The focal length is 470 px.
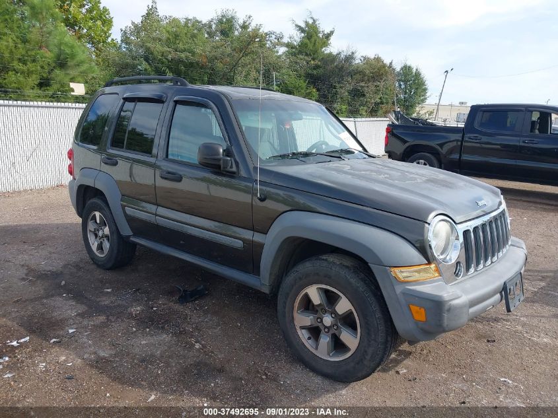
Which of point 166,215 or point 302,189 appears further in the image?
point 166,215

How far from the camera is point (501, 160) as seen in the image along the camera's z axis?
972cm

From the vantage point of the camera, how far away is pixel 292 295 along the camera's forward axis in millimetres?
3283

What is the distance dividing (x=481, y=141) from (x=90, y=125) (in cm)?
798

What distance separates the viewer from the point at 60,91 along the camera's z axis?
19344 millimetres

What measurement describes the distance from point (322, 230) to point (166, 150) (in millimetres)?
1875

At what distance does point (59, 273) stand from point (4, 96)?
1554cm

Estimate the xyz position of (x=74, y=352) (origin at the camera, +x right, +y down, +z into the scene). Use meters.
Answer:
(-1.54, 1.08, 3.52)

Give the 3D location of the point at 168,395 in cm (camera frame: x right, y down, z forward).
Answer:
(-72, 120, 302)

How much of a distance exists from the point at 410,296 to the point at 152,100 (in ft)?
10.0

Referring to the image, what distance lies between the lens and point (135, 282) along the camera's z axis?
4.91 metres

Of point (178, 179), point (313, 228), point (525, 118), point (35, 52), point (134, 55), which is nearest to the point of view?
point (313, 228)

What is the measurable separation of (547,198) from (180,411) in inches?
385

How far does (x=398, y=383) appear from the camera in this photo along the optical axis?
320 cm

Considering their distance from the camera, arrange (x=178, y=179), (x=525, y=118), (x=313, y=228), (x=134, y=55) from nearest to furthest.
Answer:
(x=313, y=228) → (x=178, y=179) → (x=525, y=118) → (x=134, y=55)

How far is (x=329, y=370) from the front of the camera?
10.4 feet

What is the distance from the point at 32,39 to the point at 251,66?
367 inches

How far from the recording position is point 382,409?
293 centimetres

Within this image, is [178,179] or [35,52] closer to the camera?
[178,179]

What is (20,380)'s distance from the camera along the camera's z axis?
3.16m

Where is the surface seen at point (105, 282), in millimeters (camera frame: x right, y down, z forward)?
(-1821, 772, 4922)

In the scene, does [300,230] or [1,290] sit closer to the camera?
[300,230]

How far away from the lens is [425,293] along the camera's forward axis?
8.98 ft
